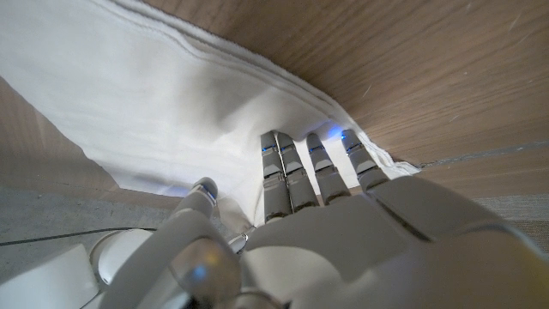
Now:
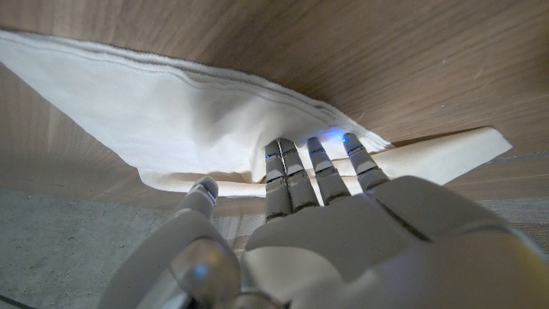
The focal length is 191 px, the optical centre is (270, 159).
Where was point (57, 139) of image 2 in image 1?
[49, 132]
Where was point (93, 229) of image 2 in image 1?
[101, 228]
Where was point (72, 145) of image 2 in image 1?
[65, 139]
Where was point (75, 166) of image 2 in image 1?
[75, 162]
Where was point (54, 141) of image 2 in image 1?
[47, 134]
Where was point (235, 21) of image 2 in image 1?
out of view
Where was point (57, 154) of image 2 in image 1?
[53, 150]
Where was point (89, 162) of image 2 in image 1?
[87, 158]
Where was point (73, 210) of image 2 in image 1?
[82, 209]
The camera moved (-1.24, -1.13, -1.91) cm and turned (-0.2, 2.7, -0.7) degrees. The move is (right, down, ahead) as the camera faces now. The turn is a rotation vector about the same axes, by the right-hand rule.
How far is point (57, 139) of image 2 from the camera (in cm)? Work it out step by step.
Same point in image 1: (49, 132)
Lens distortion: small
Without the rotation = (49, 132) rotated by (0.2, -2.7, 0.7) degrees = (27, 127)
Shift in x = 27 − 57 = -30 px
Pixels from centre = 27 − 270 = -243 px
Depth = (focal length × move right − pixels from centre × move ahead) ÷ shift = (191 × (-1.24) − (-243) × (-1.91)) ÷ (-30) = (-236.84 − 464.13) ÷ (-30) = -700.97 ÷ (-30) = 23.4 cm
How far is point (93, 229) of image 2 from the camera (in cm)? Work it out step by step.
Same point in image 1: (101, 228)
Lens distortion: small, but non-square pixels can throw off triangulation
Depth ≈ 66.2 cm
